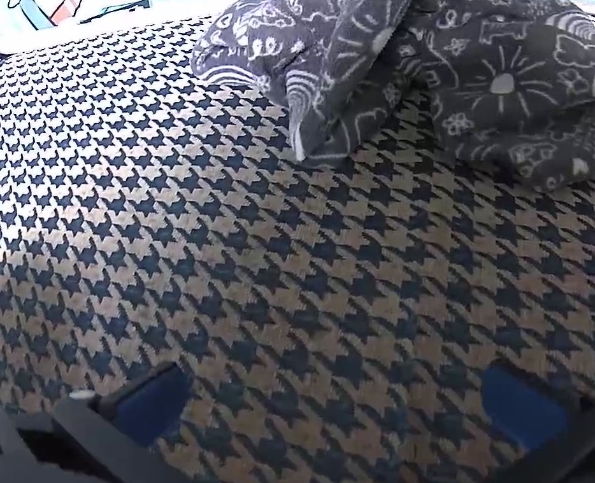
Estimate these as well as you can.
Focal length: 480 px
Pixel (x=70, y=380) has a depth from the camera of 22 cm.
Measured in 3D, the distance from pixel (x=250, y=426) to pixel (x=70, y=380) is 10 cm.
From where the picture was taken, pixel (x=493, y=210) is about 25 cm away.
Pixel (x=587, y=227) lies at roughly 23 cm from the camera.
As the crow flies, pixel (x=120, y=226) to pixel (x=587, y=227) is 28 cm.
